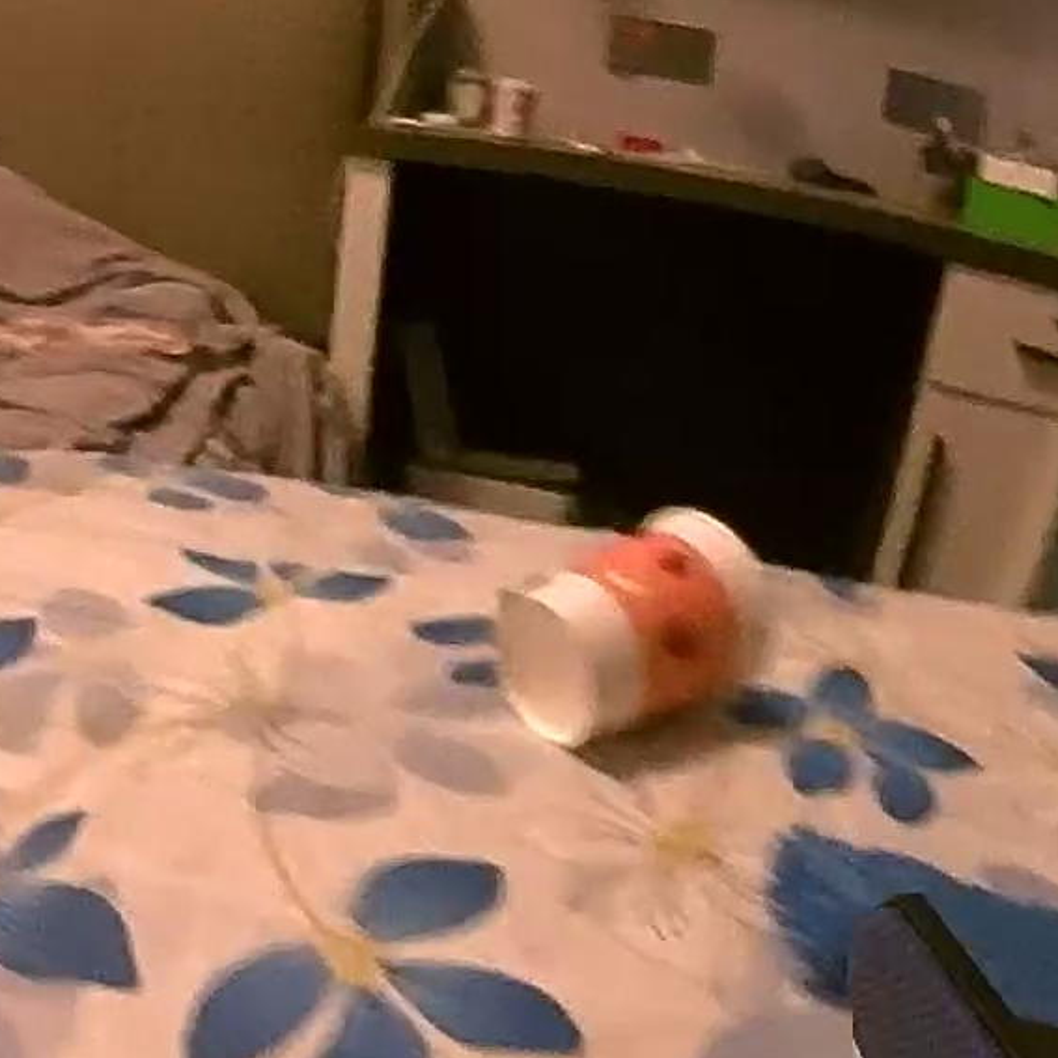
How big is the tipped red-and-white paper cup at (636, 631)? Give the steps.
Real size ≈ 10.4 cm
Edges: (506, 698), (762, 567)
Apparent size = sqrt((762 - 506)^2 + (698 - 567)^2) = 288 px
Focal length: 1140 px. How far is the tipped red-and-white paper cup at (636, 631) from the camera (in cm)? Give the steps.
Depth = focal length * real size / apparent size = 1140 * 10.4 / 288 = 41.2 cm
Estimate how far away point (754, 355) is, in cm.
144.1
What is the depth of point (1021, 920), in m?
0.313
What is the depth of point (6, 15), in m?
1.616
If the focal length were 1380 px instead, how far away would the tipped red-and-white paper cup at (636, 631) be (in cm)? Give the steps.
Depth = focal length * real size / apparent size = 1380 * 10.4 / 288 = 49.8 cm
